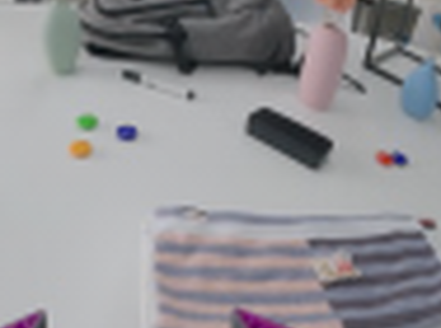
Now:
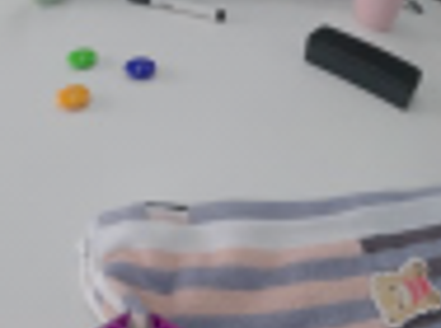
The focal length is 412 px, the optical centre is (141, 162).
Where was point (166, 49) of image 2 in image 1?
[148, 119]
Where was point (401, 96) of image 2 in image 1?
[312, 160]
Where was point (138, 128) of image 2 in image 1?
[122, 173]
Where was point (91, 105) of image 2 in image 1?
[93, 155]
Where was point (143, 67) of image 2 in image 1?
[128, 132]
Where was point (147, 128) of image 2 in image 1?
[128, 173]
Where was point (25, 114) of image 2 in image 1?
[47, 157]
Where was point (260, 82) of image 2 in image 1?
[209, 147]
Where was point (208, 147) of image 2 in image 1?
[165, 188]
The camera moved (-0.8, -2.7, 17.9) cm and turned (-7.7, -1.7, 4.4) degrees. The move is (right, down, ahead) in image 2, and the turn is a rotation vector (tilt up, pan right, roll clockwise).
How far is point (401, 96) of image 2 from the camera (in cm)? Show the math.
Match in image 1: (312, 160)
Lens distortion: too large to triangulate
Depth ≈ 34.6 cm
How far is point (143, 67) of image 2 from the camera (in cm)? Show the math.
Match in image 1: (128, 132)
Lens distortion: small
With the camera's turn undone = (128, 132) rotated by (7.7, 1.7, -4.4) degrees = (136, 76)
Shift in y = 76 - 67 = 9 px, too small to triangulate
Depth ≈ 38.9 cm
